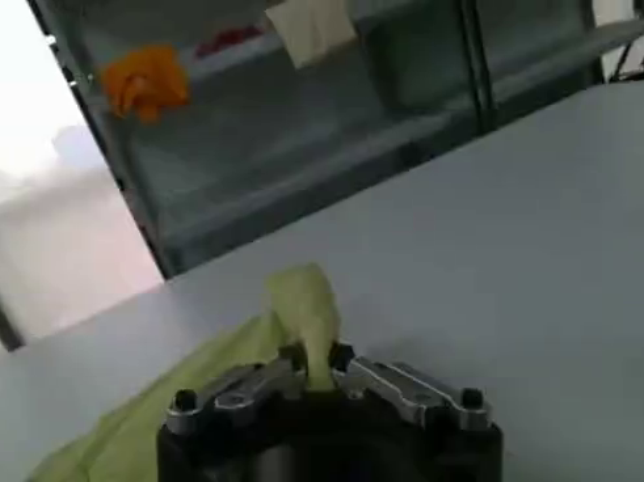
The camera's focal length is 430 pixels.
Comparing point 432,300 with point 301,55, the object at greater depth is point 301,55.
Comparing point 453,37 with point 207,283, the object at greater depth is point 453,37.
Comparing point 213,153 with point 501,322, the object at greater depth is point 213,153.
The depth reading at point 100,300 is 160.6 cm.
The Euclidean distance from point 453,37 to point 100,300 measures 163.9 cm.
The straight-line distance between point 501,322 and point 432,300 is 5.9 cm.
